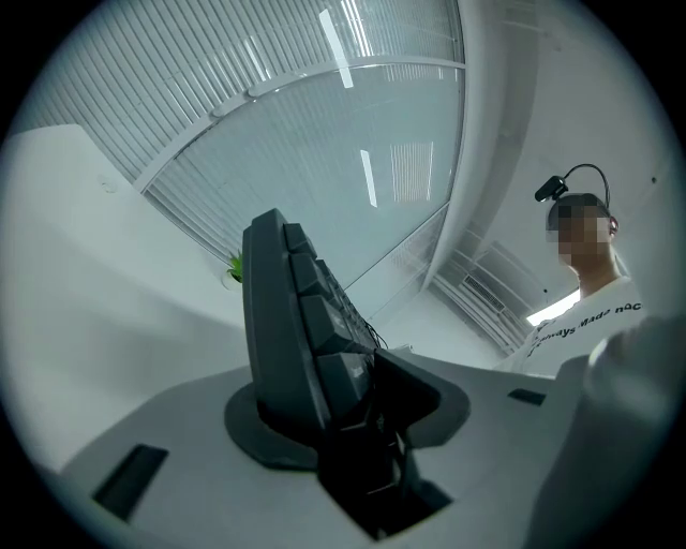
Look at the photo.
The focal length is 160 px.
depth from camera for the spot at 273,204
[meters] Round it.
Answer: 0.50 m
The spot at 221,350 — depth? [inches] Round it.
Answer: 11 in
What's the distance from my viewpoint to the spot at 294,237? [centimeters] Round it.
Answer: 9 cm
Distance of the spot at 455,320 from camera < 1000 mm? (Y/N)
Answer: N
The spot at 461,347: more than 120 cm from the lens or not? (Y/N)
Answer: Y
